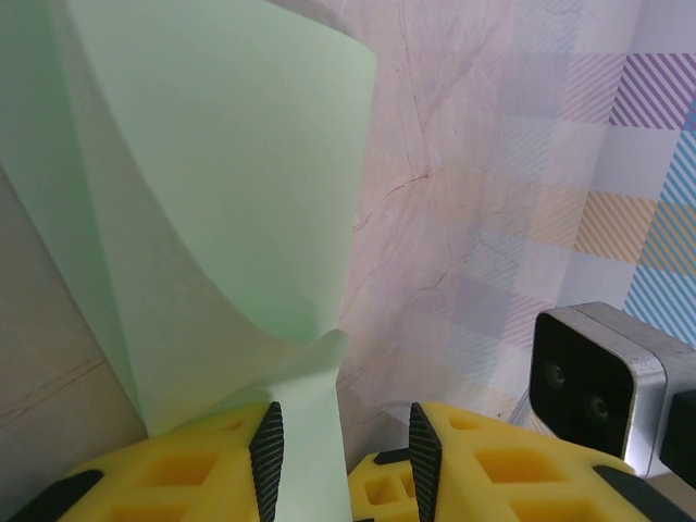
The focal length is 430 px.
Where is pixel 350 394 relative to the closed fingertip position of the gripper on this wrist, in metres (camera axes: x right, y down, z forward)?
(0.002, 0.008, 0.048)

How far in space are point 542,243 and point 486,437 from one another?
0.32m

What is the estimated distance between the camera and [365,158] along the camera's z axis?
0.11m

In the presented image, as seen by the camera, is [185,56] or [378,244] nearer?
[185,56]

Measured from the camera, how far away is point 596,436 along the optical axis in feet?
0.40

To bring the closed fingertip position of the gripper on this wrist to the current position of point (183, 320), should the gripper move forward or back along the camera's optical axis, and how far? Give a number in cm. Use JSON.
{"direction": "back", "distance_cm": 1.8}

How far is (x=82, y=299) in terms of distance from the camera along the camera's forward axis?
0.06 m

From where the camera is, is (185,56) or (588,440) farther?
(588,440)

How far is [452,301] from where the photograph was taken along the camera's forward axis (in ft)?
0.66

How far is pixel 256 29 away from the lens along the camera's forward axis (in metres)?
0.07

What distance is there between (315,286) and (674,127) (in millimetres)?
611

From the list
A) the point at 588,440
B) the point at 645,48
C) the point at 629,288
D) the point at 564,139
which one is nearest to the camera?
the point at 588,440

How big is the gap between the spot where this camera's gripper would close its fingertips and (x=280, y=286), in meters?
0.03

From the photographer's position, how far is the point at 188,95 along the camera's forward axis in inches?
2.62

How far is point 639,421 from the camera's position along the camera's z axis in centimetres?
11.1

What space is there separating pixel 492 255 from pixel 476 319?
0.04m

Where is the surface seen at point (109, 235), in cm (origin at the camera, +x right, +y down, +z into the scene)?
(-3.4, -0.4, 6.2)

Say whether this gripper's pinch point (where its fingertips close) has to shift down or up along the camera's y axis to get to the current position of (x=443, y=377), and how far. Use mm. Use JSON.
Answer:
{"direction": "down", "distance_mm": 26}

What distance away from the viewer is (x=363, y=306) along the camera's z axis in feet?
0.43

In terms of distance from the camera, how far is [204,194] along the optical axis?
73mm

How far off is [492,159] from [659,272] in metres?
0.51

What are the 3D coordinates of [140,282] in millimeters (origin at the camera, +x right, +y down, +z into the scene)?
(-32, 3, 67)

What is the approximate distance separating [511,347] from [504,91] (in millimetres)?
252

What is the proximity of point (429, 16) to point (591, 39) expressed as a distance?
0.26m

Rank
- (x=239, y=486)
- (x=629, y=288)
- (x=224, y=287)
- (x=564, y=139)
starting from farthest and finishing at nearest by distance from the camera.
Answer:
(x=629, y=288), (x=564, y=139), (x=224, y=287), (x=239, y=486)

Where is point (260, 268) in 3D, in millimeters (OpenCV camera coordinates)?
(-17, 1, 88)

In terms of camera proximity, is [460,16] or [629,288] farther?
[629,288]
